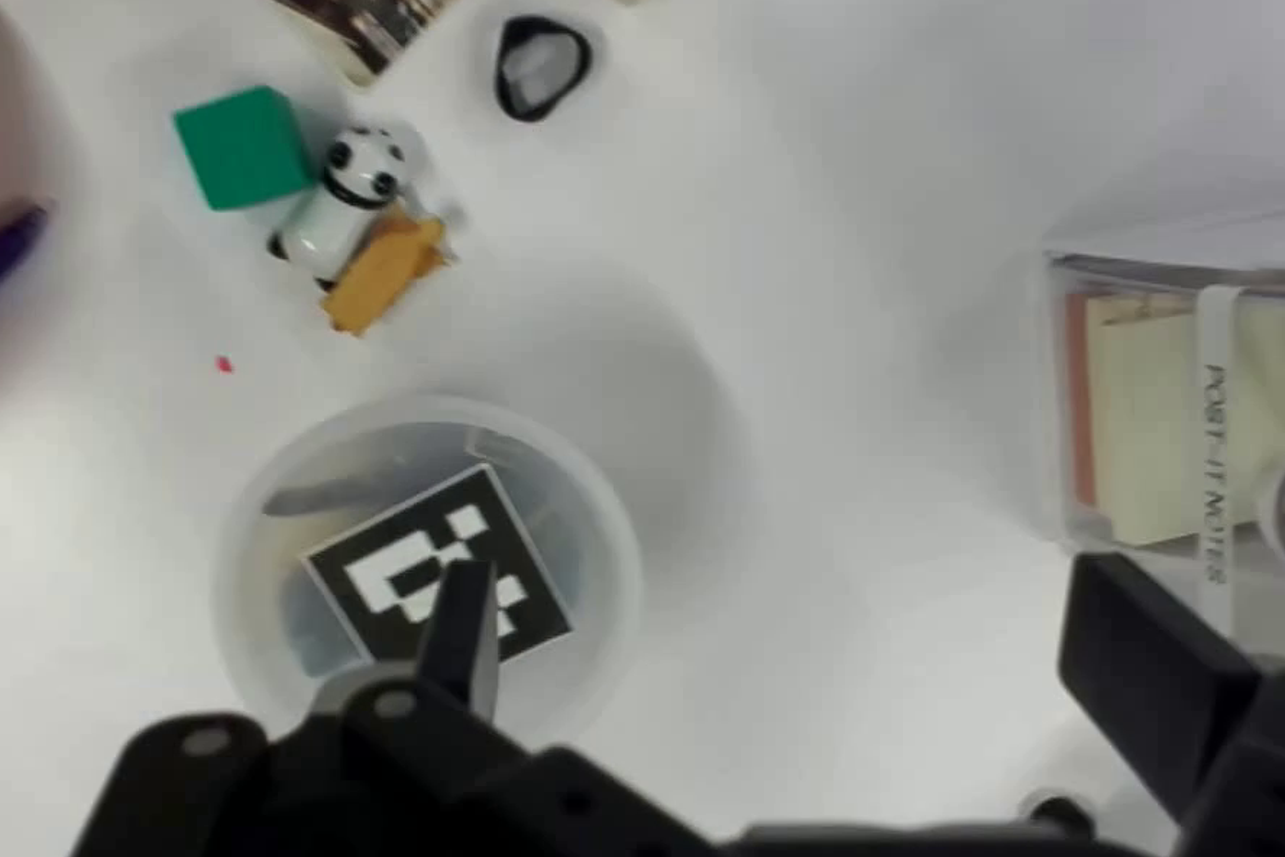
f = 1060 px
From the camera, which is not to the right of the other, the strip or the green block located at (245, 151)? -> The green block.
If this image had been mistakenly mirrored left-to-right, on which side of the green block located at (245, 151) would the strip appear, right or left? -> Left.
